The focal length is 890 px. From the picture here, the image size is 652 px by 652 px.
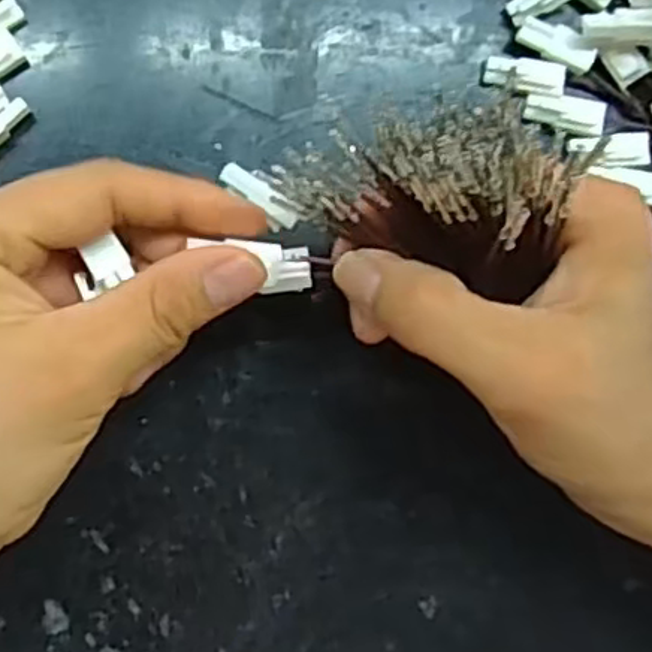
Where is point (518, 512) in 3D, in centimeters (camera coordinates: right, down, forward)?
(5.9, 5.8, 29.6)

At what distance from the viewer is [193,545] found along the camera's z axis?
0.28 meters

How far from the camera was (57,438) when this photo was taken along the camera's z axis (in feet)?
0.67

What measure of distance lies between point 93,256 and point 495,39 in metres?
0.15

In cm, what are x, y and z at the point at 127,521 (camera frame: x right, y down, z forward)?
(-6.2, 6.0, 27.6)

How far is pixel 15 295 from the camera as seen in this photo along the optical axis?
0.684ft

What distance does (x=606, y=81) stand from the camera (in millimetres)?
299

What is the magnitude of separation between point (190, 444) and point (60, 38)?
0.14 m

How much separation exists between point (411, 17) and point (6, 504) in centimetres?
19.6

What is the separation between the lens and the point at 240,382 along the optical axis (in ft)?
0.93

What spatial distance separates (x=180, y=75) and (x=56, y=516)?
0.14 m

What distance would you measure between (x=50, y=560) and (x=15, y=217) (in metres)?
0.12

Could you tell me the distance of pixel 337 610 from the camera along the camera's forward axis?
28.7cm

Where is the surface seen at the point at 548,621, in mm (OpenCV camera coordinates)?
(69, 93, 300)

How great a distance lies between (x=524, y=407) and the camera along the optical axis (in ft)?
0.73

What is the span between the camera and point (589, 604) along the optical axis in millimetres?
302

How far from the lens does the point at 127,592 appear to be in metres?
0.28

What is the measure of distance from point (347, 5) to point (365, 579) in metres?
0.18
